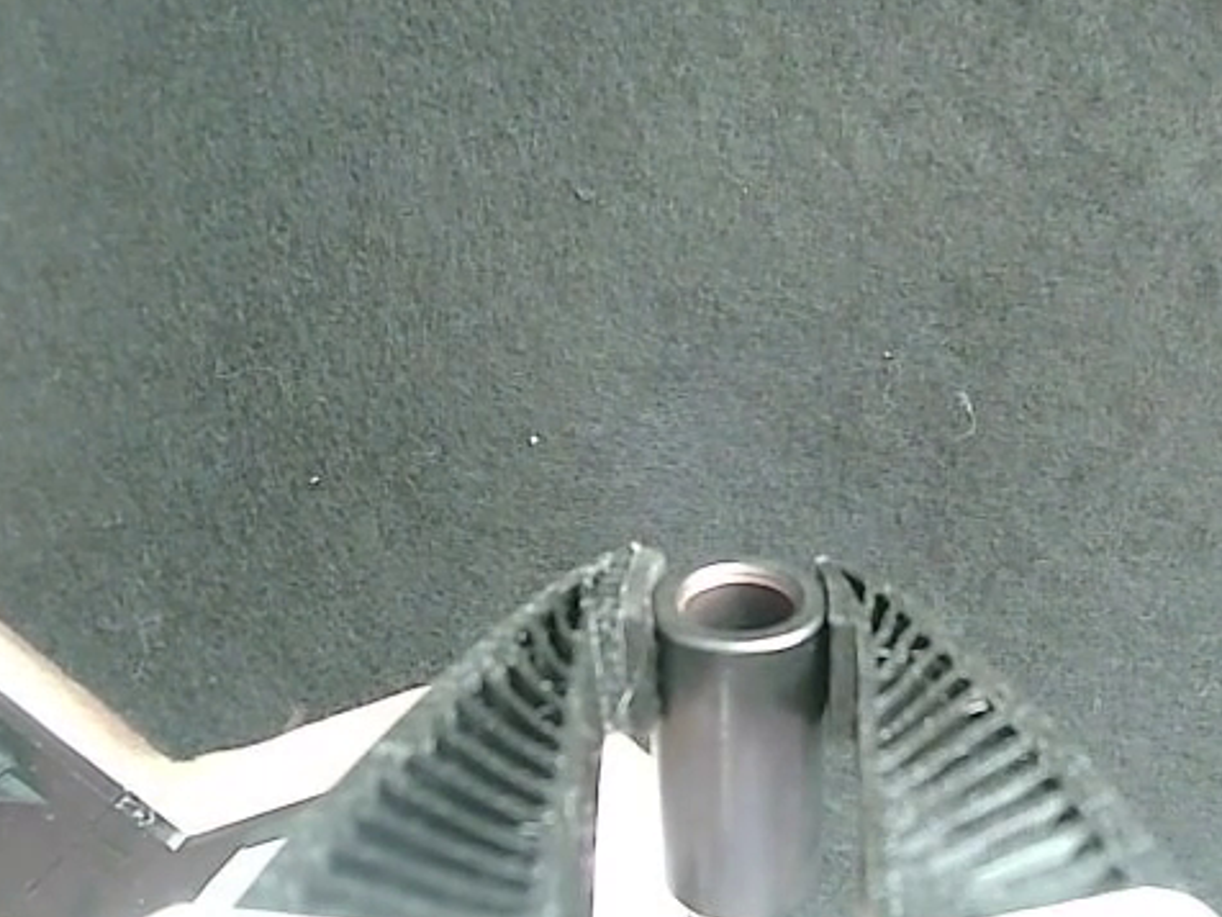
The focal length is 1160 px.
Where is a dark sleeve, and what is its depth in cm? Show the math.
Location: (738, 761)
Opposite edges: (655, 743), (822, 743)
Size in the image = 822 - 655 = 167 px
Physical size: about 1.8 cm
Depth = focal length * physical size / size in the image = 1160 * 1.8 / 167 = 12.5 cm
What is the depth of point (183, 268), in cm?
22.5
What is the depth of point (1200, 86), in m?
0.260
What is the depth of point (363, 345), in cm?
23.1
